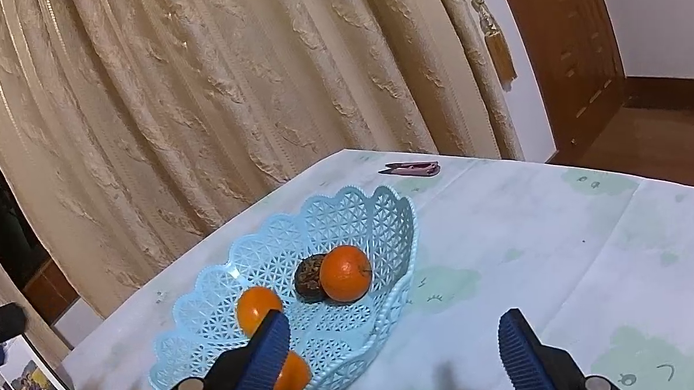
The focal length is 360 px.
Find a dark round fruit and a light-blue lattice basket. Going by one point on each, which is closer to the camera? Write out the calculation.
Dark round fruit: at (308, 287), depth ≈ 26.1 cm
Light-blue lattice basket: at (337, 340), depth ≈ 22.5 cm
Compare the depths: 22.5 < 26.1
Closer to the camera: light-blue lattice basket
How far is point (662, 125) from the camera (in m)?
1.510
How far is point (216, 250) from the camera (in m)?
0.472
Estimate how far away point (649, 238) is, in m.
0.172
